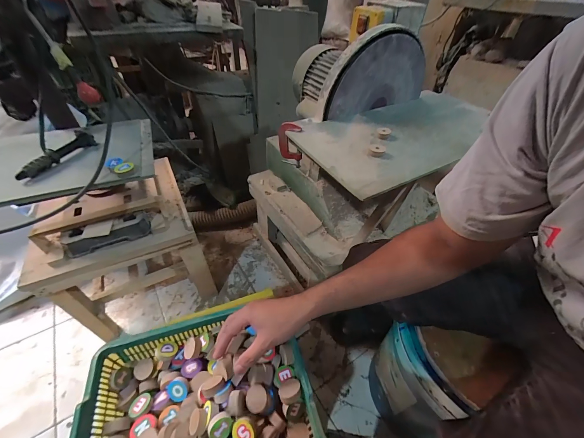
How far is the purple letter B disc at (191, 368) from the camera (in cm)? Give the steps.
Opposite edges: (181, 368), (204, 368)
Physical size ≈ 3.7 cm
Apparent size = 204 − 181 = 23 px
Focal length ≈ 260 px
Distance = focal length × physical size / apparent size = 260 × 3.7 / 23 = 41.8 cm
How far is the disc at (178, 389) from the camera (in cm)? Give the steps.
Opposite edges: (177, 377), (177, 402)
Physical size ≈ 3.8 cm
Apparent size = 402 − 377 = 25 px
Distance = focal length × physical size / apparent size = 260 × 3.8 / 25 = 39.5 cm
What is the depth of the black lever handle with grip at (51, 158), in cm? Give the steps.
Opposite edges: (14, 176), (93, 135)
Physical size ≈ 16.0 cm
Apparent size = √((93 − 14)² + (176 − 135)²) = 89 px
Distance = focal length × physical size / apparent size = 260 × 16.0 / 89 = 46.7 cm
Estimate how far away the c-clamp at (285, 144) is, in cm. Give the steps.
Opposite edges: (290, 122), (290, 161)
Physical size ≈ 8.4 cm
Apparent size = 161 − 122 = 39 px
Distance = focal length × physical size / apparent size = 260 × 8.4 / 39 = 56.0 cm
